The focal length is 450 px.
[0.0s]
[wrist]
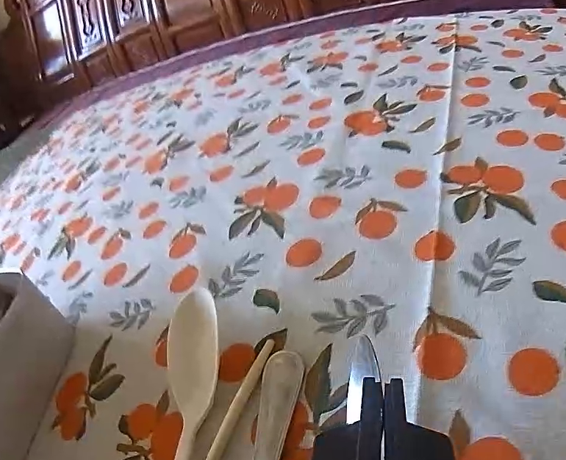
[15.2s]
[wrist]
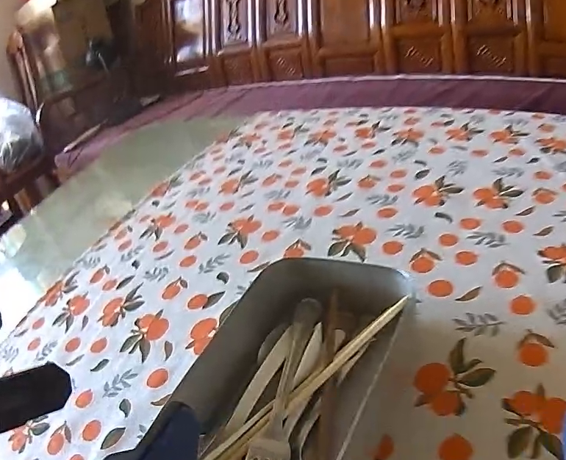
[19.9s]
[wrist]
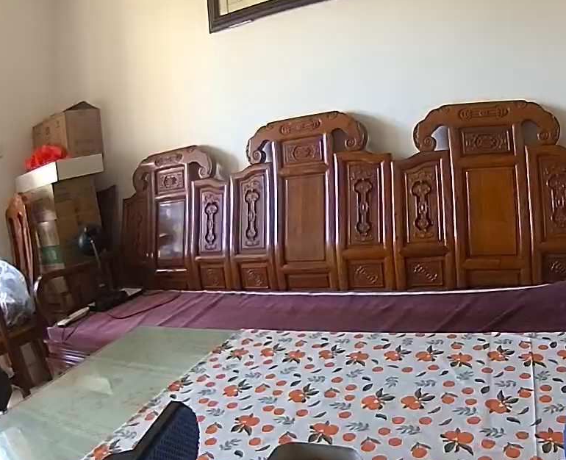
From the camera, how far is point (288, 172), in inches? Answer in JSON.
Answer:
{"estimate_in": 71.9}
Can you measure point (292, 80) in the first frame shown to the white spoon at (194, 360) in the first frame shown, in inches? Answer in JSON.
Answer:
{"estimate_in": 13.2}
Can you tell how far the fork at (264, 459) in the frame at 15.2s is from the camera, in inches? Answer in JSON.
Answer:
{"estimate_in": 10.0}
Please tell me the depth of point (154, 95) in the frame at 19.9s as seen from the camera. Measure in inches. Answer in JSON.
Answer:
{"estimate_in": 85.3}
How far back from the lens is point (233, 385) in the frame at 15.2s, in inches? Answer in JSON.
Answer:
{"estimate_in": 12.6}
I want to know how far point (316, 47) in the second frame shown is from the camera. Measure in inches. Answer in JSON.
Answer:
{"estimate_in": 57.7}
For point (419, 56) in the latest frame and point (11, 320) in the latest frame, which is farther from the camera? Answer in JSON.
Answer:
{"estimate": "point (11, 320) in the latest frame"}
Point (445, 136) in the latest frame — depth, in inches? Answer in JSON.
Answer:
{"estimate_in": 60.3}
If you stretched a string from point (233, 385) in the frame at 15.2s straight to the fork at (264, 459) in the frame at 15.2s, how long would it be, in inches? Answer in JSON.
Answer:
{"estimate_in": 3.0}
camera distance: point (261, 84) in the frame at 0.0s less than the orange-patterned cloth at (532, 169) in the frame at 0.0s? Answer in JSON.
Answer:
{"estimate": false}
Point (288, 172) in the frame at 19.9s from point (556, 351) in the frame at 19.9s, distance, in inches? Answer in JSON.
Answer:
{"estimate_in": 51.0}
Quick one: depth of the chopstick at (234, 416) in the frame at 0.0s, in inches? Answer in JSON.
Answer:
{"estimate_in": 7.1}
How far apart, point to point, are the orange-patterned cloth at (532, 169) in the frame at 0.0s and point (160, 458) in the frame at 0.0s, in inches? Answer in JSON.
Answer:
{"estimate_in": 9.8}
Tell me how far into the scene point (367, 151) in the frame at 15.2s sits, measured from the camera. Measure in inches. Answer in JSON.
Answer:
{"estimate_in": 24.1}
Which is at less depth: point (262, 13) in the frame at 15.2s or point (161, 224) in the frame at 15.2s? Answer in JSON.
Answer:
{"estimate": "point (161, 224) in the frame at 15.2s"}
